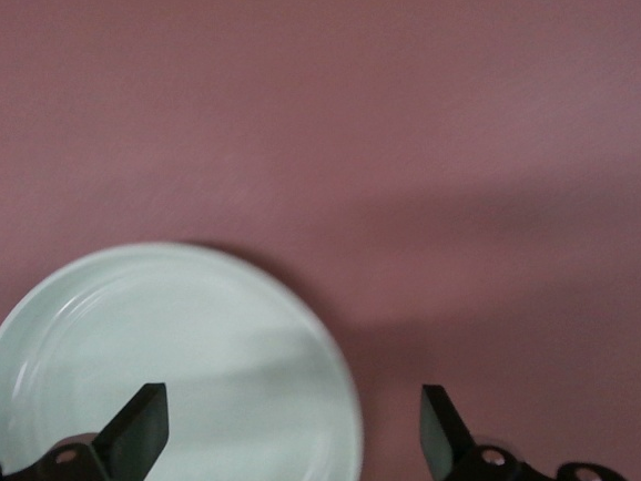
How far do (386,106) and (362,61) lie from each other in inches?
1.06

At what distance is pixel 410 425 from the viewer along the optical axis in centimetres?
23.9

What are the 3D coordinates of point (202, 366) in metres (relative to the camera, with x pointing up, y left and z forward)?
(-0.069, 0.065, 0.235)

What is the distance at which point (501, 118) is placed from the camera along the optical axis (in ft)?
0.739

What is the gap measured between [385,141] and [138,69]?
0.138 meters

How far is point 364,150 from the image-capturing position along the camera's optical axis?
22.9 cm

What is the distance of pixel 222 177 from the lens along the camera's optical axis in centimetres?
23.2

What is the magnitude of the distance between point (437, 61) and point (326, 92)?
6.0cm

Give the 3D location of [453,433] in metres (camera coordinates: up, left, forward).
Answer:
(-0.053, -0.036, 0.116)

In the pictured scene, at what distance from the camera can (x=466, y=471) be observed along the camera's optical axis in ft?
0.322

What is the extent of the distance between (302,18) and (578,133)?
15.7 cm

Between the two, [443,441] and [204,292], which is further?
[204,292]

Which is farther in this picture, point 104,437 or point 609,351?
point 609,351

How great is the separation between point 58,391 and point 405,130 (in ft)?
0.784

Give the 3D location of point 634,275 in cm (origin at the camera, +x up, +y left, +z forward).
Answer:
(-1.9, -16.9, 22.9)

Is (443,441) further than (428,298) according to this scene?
No

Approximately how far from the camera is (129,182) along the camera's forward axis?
0.768ft

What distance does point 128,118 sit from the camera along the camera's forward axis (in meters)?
0.232

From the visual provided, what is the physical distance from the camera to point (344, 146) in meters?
0.229

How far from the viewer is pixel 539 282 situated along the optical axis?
0.231 metres

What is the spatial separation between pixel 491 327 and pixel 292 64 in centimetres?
17.7
